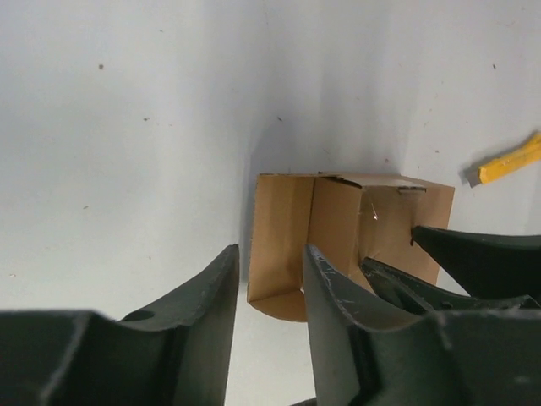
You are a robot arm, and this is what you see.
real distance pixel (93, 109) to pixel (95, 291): 0.12 m
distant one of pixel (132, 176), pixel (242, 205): Pixel (242, 205)
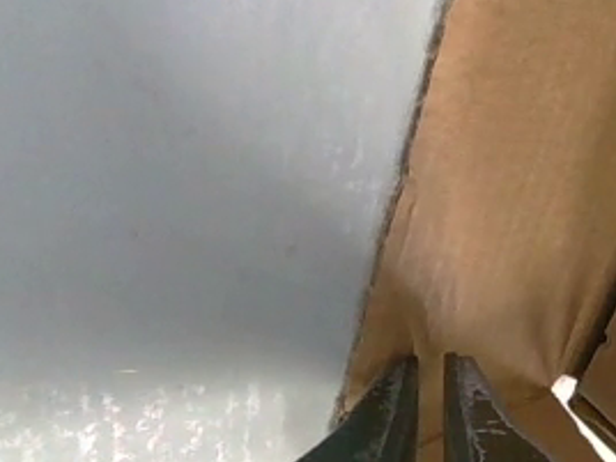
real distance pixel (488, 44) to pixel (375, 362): 0.06 m
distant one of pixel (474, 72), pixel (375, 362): Pixel (375, 362)
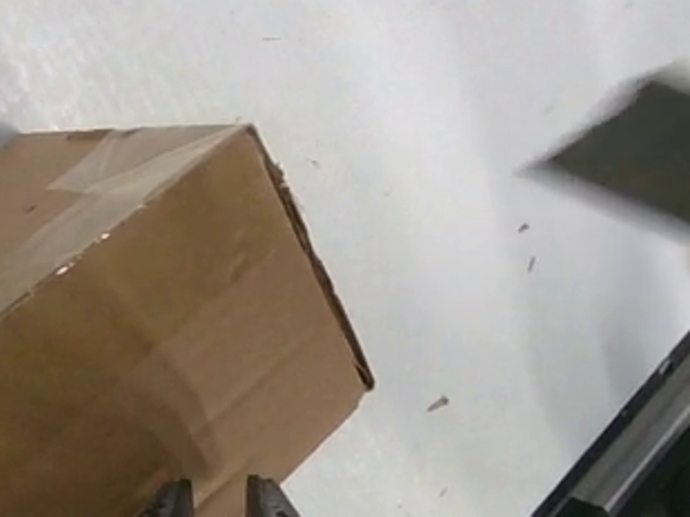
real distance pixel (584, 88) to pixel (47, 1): 0.23 m
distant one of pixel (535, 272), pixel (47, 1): Pixel (535, 272)
